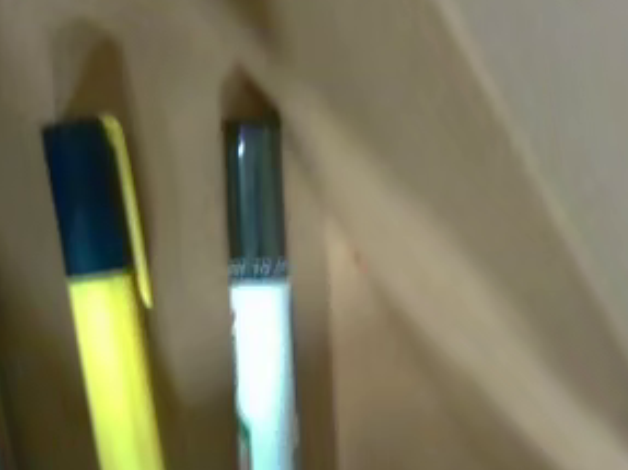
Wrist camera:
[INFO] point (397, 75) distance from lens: 102 millimetres.
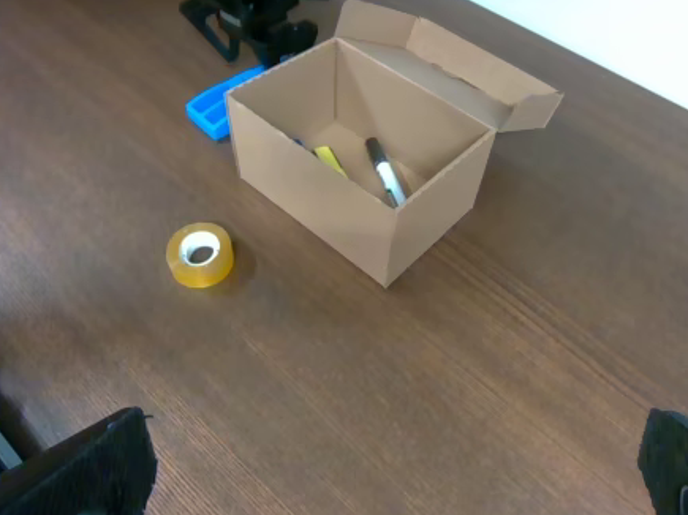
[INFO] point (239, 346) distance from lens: 419 millimetres.
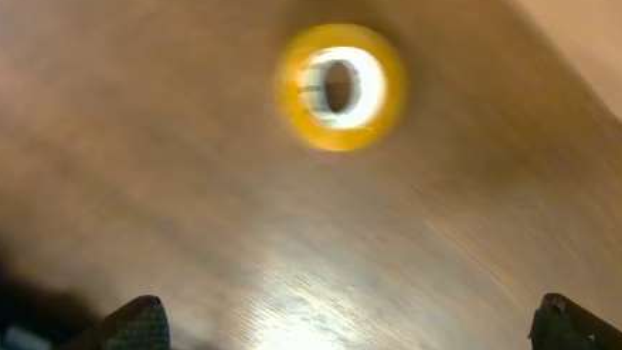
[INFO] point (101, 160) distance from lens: 218 millimetres.
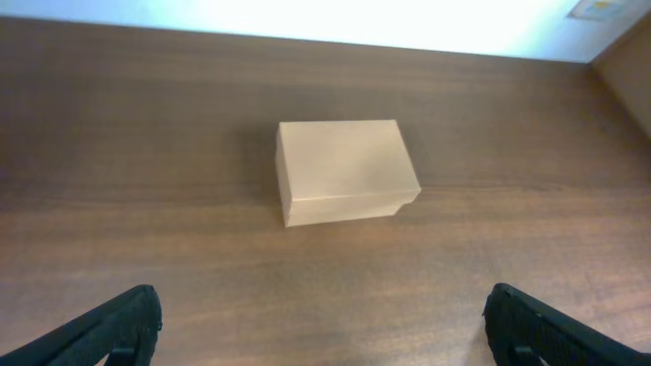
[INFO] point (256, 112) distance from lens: 634 millimetres.
